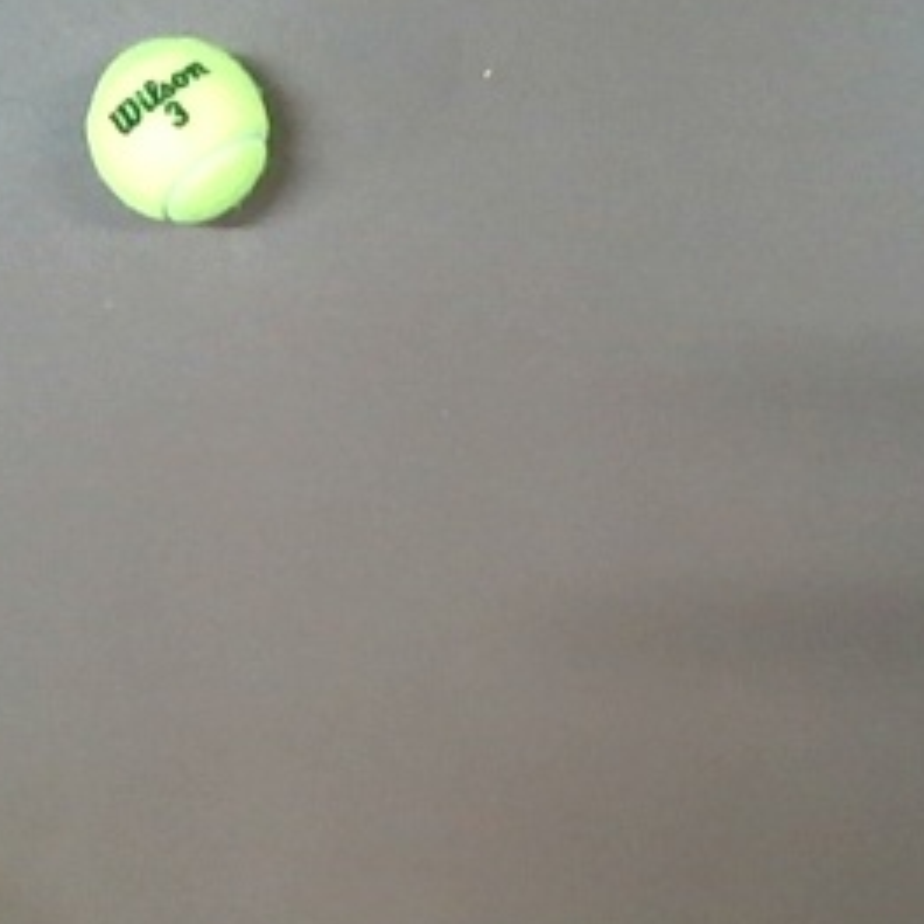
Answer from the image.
estimated depth of the ball at x=173, y=124: 49.7 centimetres.
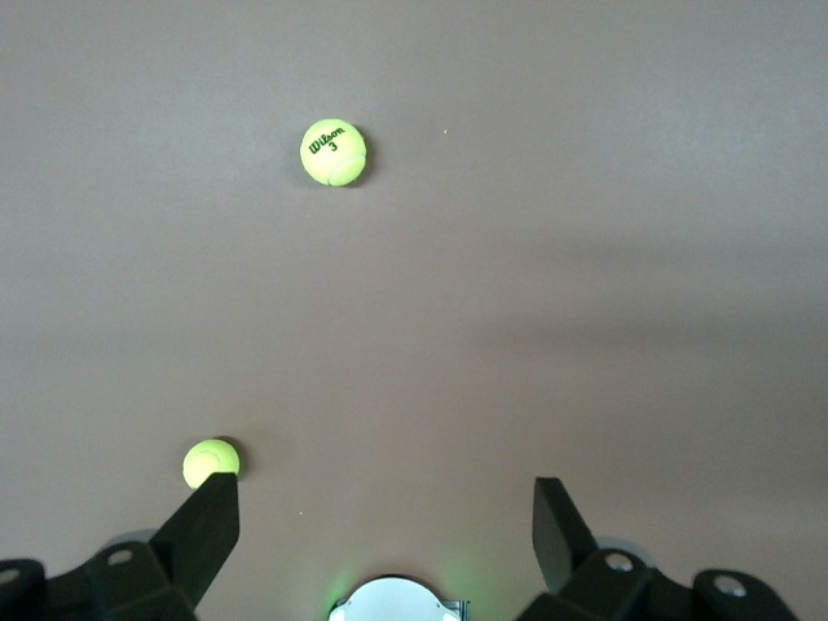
estimated depth of the ball at x=331, y=152: 50.9 centimetres.
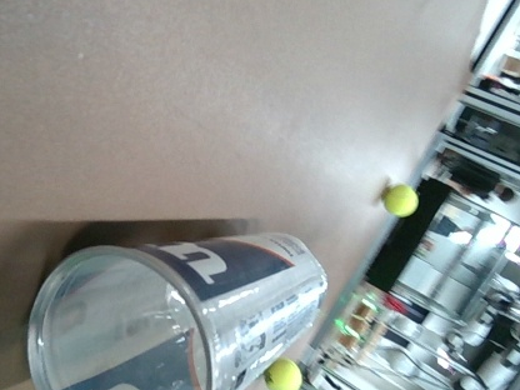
estimated depth of the ball at x=399, y=198: 97.1 centimetres.
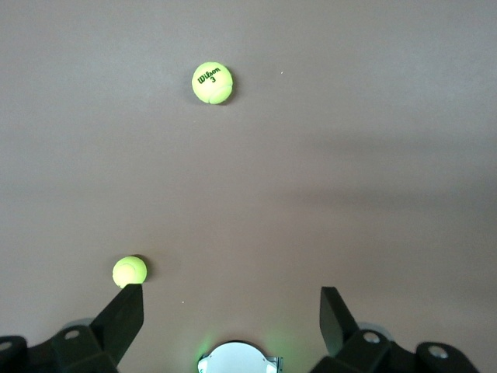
estimated depth of the ball at x=211, y=81: 49.0 centimetres.
